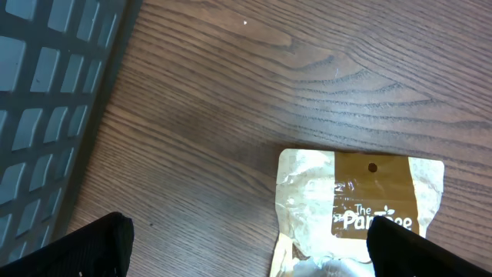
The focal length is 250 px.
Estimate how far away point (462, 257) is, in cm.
23.0
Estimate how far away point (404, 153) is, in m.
0.224
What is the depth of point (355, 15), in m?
0.214
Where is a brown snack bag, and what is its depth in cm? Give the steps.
Pixel: (340, 188)
Opposite edges: (276, 212), (430, 222)
Size in pixels = √((430 − 276)² + (222 − 212)²) = 154 px
Physical size ≈ 12.6 cm
Distance from the camera = focal length × physical size / size in pixels = 250 × 12.6 / 154 = 20.5 cm
